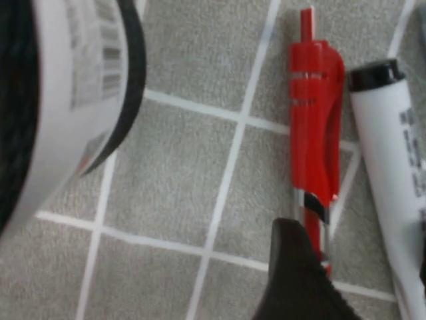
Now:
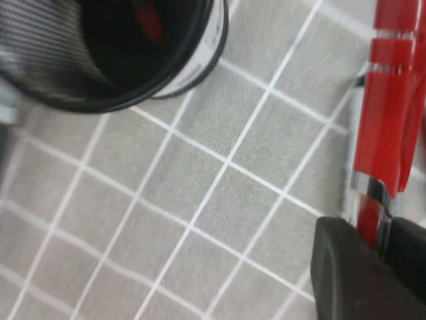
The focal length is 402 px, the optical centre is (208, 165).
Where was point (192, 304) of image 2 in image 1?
out of view
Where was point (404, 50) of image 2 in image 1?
moved
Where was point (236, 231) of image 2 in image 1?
out of view
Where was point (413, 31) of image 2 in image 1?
moved
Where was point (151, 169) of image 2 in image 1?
[82, 298]
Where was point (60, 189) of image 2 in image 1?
out of view
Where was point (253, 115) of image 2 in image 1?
[228, 166]
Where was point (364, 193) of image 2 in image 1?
moved
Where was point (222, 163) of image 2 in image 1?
[199, 256]
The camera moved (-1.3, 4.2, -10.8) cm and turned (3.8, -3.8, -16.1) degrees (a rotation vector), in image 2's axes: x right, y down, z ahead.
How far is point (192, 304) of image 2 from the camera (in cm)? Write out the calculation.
Match in image 1: out of view, so can't triangulate
Estimated depth ≈ 27.1 cm
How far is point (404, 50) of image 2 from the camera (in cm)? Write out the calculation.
Match in image 1: it moved, so can't triangulate
Estimated depth ≈ 8.8 cm
